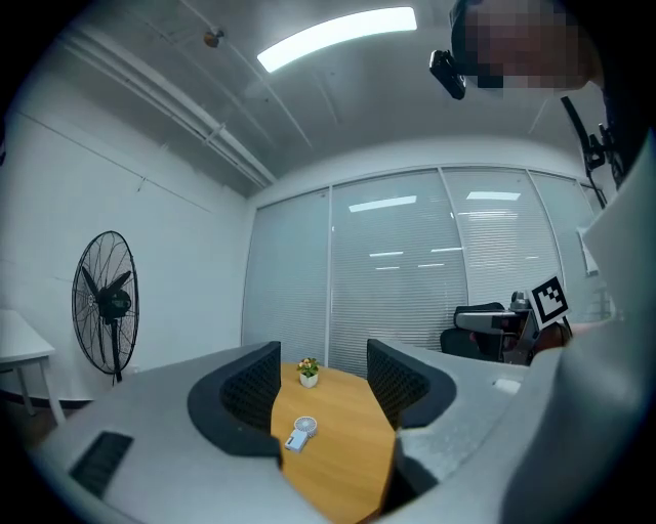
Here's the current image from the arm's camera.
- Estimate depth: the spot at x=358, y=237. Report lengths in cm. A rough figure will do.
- Maybe 136 cm.
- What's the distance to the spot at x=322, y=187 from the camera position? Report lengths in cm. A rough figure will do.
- 165 cm, roughly.
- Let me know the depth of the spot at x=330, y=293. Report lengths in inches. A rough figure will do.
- Close to 52 in.
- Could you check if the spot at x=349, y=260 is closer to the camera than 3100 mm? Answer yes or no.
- Yes.
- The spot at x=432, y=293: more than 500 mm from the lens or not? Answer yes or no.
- Yes.
